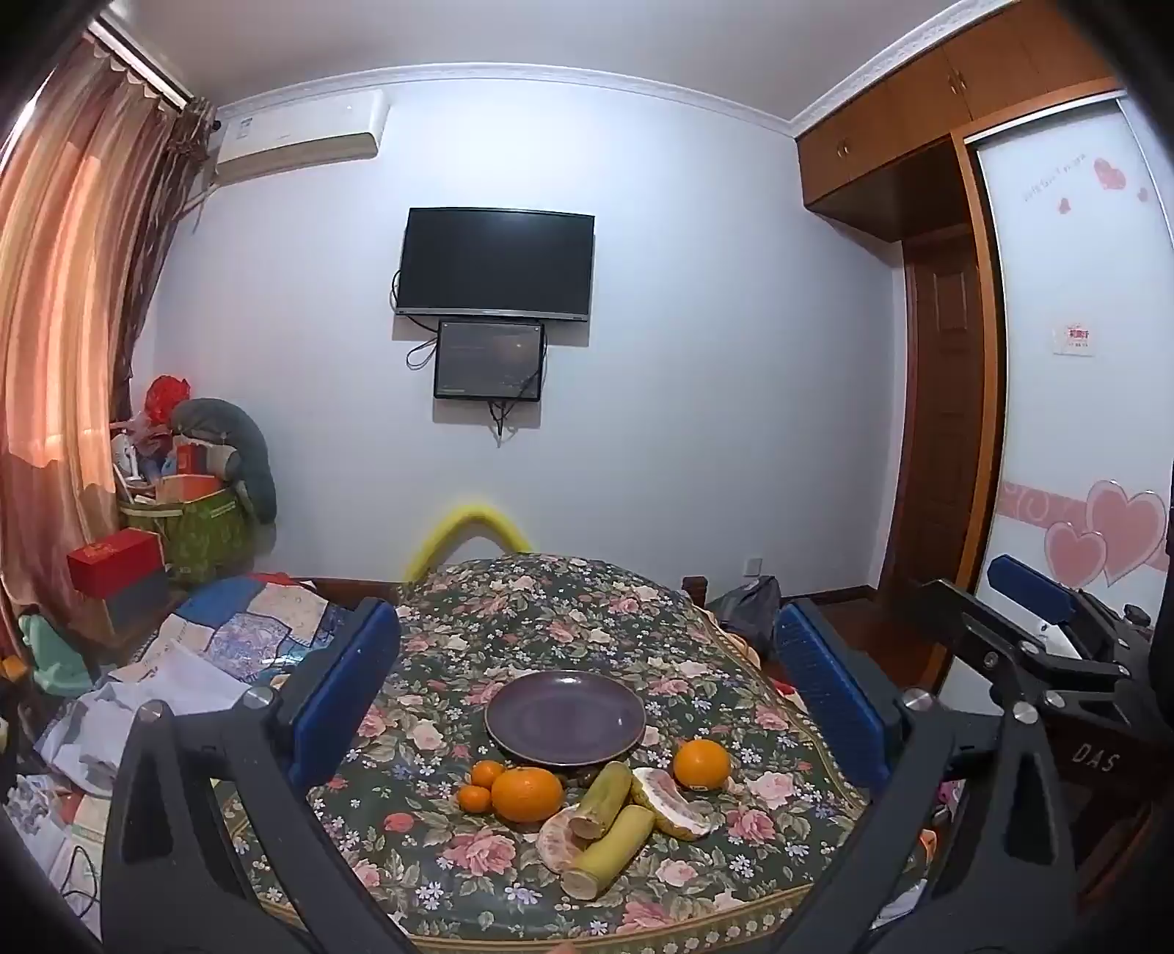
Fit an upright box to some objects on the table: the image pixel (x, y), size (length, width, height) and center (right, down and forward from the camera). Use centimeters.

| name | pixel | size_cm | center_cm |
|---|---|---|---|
| orange fruit | [523, 795] | [6.3, 4.0, 4.7] | [-5.6, 30.1, 33.9] |
| orange fruit | [698, 764] | [5.5, 4.3, 4.4] | [11.9, 31.3, 39.6] |

